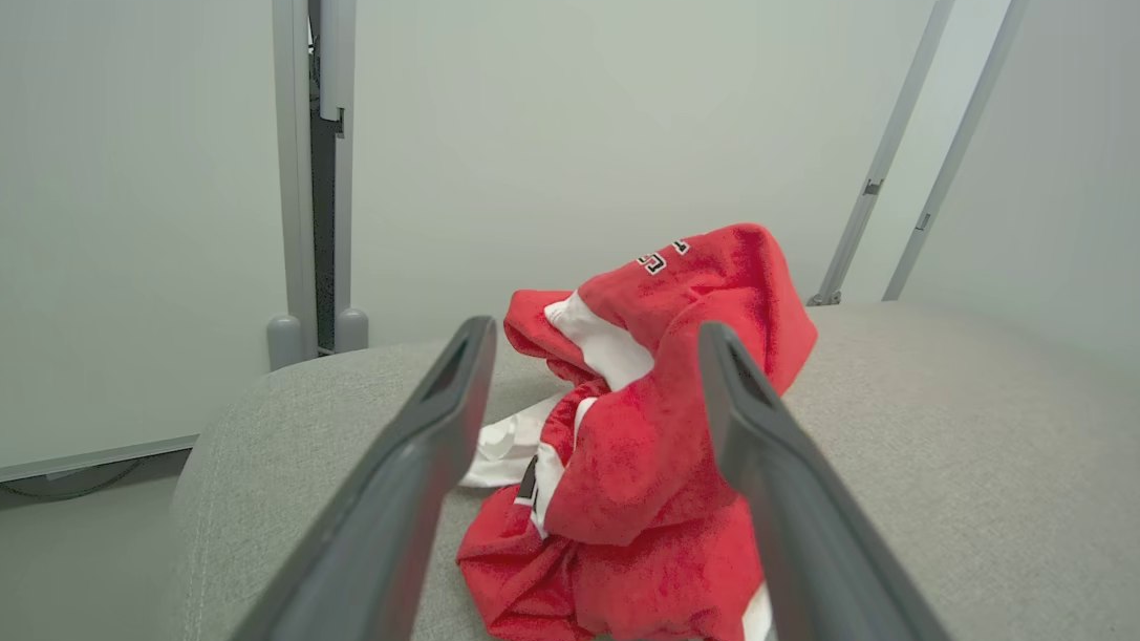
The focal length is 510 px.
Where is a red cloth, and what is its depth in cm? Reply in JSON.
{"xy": [643, 572], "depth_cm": 19.8}
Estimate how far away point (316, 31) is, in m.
0.530
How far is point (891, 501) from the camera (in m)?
0.334
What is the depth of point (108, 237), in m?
0.505
